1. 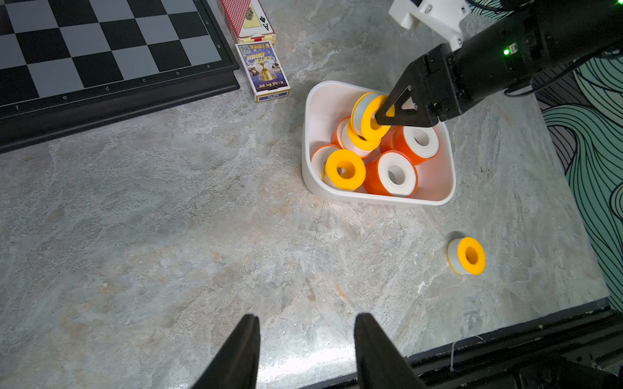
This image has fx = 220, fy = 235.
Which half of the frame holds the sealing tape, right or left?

Right.

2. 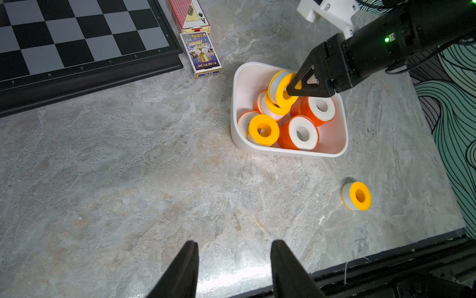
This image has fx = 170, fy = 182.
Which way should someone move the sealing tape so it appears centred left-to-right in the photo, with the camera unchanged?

Left.

